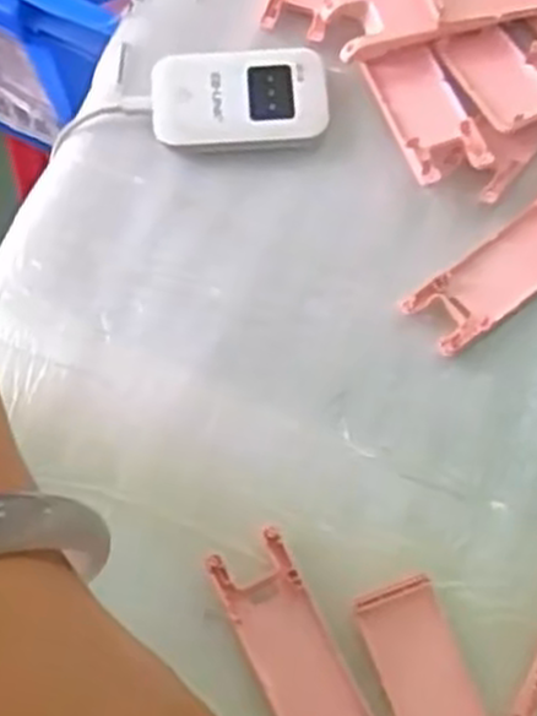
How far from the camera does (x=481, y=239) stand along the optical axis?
51.6cm

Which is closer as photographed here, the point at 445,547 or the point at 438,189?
the point at 445,547

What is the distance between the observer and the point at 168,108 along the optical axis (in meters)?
0.537

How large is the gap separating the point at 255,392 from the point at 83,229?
13.3cm

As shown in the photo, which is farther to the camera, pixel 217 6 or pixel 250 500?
pixel 217 6

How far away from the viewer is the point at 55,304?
20.01 inches

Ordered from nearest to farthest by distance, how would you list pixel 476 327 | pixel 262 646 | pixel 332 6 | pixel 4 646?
pixel 4 646 < pixel 262 646 < pixel 476 327 < pixel 332 6

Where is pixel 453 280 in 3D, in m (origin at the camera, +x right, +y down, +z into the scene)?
(0.096, -0.040, 0.507)

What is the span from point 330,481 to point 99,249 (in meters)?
0.177

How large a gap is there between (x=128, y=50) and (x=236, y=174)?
0.099 m

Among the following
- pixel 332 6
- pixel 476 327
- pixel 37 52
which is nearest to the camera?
pixel 476 327

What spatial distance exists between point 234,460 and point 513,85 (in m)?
0.260

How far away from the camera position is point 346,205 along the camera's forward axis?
528 mm

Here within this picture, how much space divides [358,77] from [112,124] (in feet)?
0.463

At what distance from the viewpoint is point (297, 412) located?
1.588ft

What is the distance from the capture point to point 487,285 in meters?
0.508

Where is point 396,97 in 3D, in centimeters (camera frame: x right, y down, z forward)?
(7.1, -14.4, 54.7)

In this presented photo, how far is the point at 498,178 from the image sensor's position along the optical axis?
0.526m

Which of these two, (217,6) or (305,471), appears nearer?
(305,471)

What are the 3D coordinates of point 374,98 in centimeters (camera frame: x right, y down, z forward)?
(5.9, -14.4, 54.7)

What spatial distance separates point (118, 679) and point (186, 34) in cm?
43.3

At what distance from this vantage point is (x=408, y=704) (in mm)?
427

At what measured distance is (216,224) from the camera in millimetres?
529
